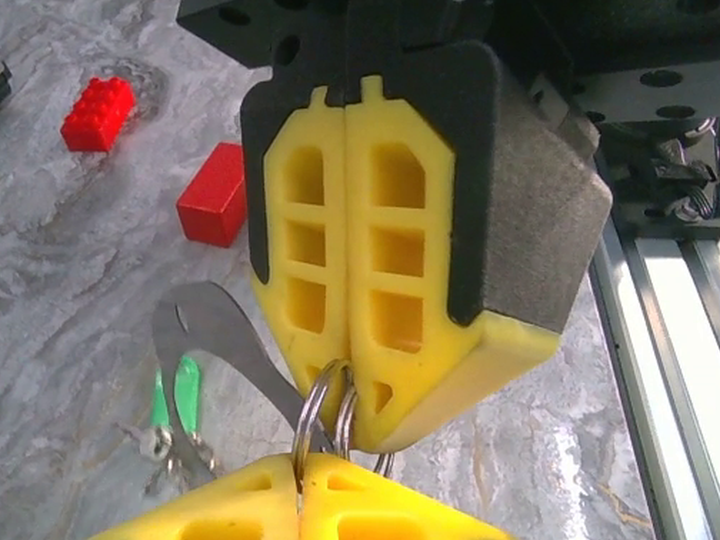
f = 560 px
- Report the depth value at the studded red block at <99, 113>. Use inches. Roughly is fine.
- 16 in
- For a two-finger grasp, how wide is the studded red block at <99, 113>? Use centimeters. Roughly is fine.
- 3 cm
